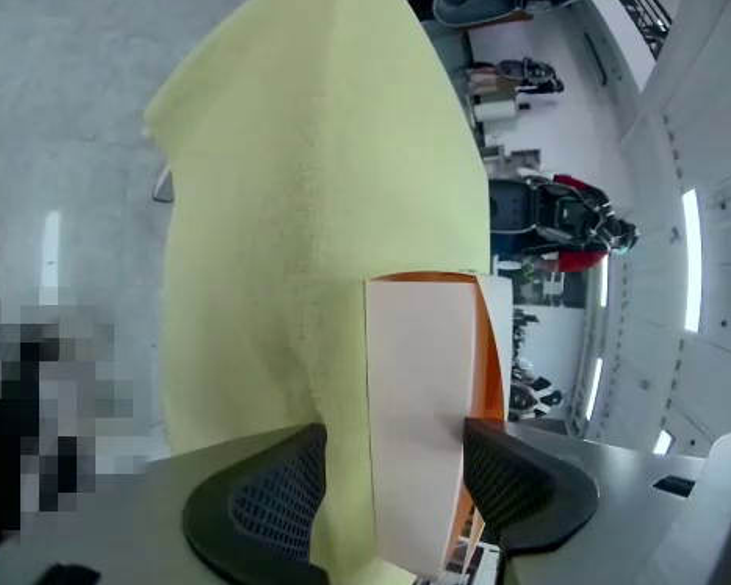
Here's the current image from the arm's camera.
distance from camera to point (578, 307):
433 cm
point (545, 360) depth (from camera):
460 cm
more remote of point (487, 147) and point (572, 401):
point (572, 401)
point (559, 202) depth value:
105 cm
point (515, 111) range from camera:
294 cm
distance camera to point (525, 393):
208 cm
point (578, 307) distance from point (525, 393):
408 cm
direct distance point (559, 202)–point (487, 147):
307 cm
